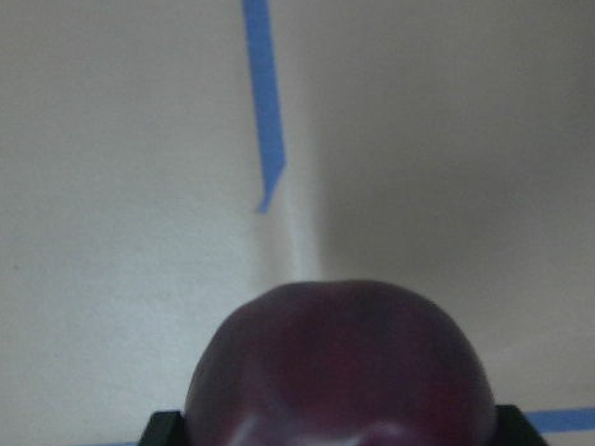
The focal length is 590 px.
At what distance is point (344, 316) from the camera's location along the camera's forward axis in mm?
136

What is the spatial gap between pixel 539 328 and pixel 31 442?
0.22 metres

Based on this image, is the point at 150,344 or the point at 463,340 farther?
the point at 150,344

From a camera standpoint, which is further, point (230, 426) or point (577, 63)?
point (577, 63)

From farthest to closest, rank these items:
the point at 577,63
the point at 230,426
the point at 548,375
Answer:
the point at 548,375, the point at 577,63, the point at 230,426

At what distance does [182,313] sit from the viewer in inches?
9.34

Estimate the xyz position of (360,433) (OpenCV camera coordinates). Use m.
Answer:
(0.013, 0.042, 0.118)

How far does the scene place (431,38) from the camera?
0.691ft

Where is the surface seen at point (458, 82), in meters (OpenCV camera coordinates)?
(0.058, -0.050, 0.213)

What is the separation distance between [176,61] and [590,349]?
0.625 feet

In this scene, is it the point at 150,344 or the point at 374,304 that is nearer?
the point at 374,304

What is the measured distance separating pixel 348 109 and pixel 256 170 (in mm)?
41

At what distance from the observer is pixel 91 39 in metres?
0.22

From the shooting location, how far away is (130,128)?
225mm

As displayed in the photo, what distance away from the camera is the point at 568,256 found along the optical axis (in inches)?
8.68

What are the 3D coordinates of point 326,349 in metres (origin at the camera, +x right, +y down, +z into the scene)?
(0.006, 0.028, 0.129)

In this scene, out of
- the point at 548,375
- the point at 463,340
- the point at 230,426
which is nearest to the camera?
the point at 230,426

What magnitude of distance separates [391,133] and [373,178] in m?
0.02

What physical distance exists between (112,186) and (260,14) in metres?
0.09

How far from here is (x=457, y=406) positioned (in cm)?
12.7

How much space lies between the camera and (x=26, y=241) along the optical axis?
23.7cm

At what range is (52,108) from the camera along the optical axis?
0.23 metres

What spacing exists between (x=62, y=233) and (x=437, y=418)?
171 mm
